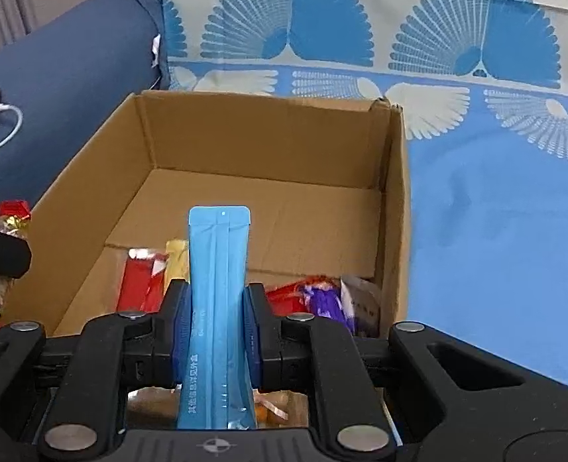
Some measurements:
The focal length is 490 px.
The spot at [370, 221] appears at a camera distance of 19.3 in.
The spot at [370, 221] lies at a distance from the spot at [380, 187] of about 2.0 in.
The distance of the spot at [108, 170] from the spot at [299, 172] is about 8.0 in.
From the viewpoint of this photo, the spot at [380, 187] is 20.6 in away.
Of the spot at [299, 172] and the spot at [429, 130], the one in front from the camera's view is the spot at [299, 172].
